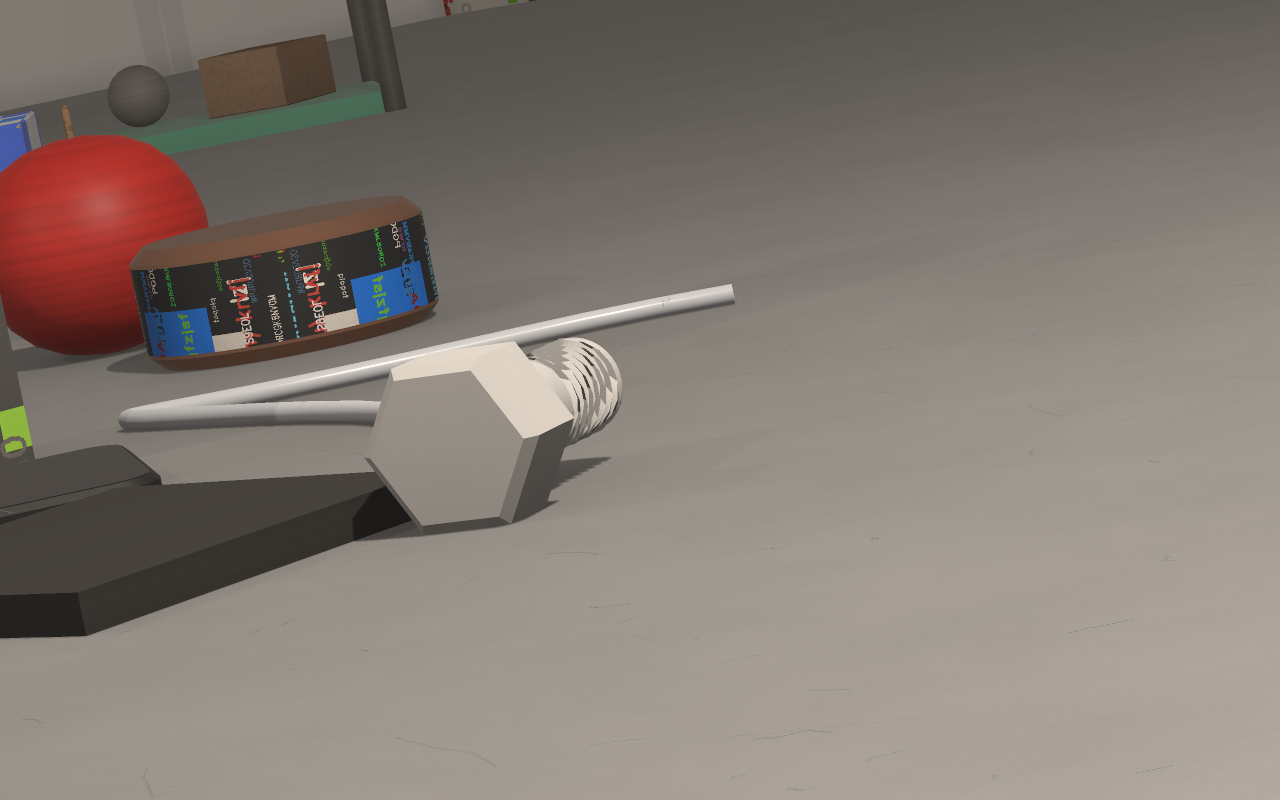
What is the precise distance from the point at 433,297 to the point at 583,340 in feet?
1.15

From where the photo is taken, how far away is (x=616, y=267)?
3.767 ft

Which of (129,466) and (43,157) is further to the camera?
(43,157)

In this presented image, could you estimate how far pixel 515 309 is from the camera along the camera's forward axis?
3.546 feet

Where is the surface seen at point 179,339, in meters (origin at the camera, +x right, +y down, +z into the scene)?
(-0.129, -0.017, 1.075)

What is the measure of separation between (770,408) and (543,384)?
9.0 cm

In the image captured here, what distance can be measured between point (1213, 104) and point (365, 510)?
672 mm

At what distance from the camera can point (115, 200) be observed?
1.15 meters

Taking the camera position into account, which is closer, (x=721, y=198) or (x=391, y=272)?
(x=391, y=272)

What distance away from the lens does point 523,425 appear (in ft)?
2.27

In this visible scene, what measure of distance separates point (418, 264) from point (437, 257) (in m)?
0.21

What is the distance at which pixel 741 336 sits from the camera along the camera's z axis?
3.010 ft

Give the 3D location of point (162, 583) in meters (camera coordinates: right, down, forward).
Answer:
(-0.084, 0.032, 0.678)

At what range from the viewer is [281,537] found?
700 millimetres

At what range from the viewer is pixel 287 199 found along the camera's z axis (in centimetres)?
177.6

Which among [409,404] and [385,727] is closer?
[385,727]

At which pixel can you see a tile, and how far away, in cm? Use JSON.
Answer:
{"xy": [173, 545], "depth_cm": 69.7}

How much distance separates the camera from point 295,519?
0.70 metres
